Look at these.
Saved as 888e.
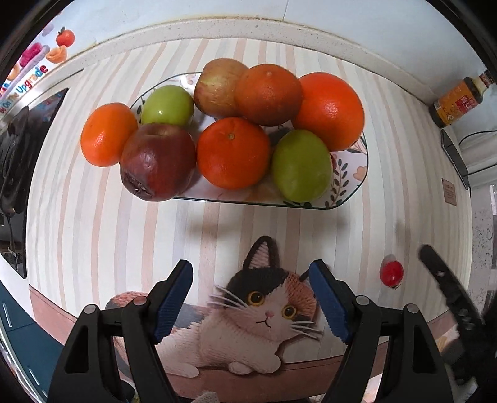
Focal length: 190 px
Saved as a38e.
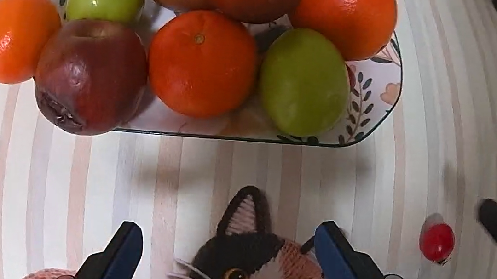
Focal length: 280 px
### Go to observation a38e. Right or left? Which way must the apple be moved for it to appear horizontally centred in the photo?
right

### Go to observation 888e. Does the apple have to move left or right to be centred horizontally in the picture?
right

